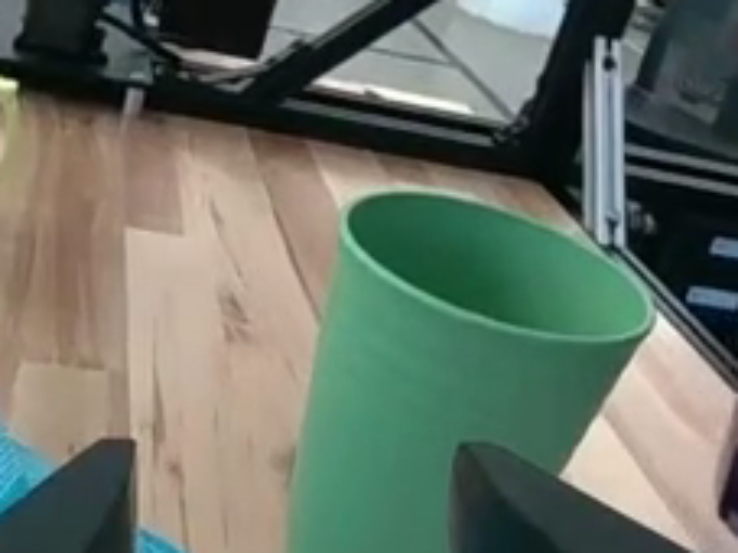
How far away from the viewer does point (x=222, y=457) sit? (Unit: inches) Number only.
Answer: 15.1
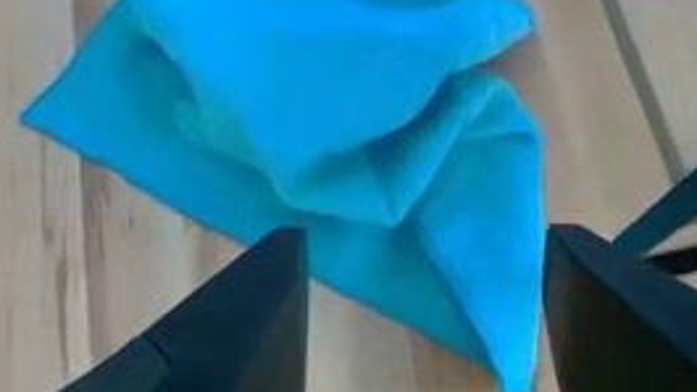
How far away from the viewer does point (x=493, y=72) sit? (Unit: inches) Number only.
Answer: 15.9
